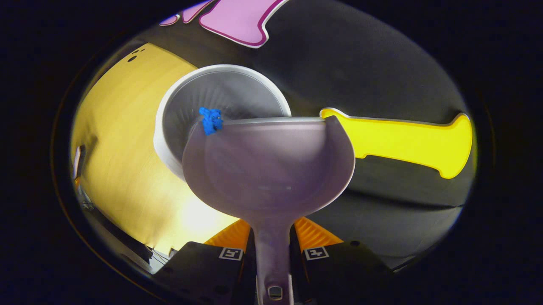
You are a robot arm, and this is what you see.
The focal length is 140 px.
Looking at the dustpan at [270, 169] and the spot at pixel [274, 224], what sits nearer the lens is the spot at pixel [274, 224].
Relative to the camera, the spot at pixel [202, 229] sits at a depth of 0.320 metres.
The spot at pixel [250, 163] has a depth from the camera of 0.177 metres.
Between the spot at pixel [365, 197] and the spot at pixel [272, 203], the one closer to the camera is the spot at pixel [272, 203].
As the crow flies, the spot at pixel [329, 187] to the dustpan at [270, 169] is 0.080 metres.
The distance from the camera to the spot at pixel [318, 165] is 0.173 metres.
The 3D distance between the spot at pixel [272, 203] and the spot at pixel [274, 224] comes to 0.051 metres.
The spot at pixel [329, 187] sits 0.147 metres from the camera.
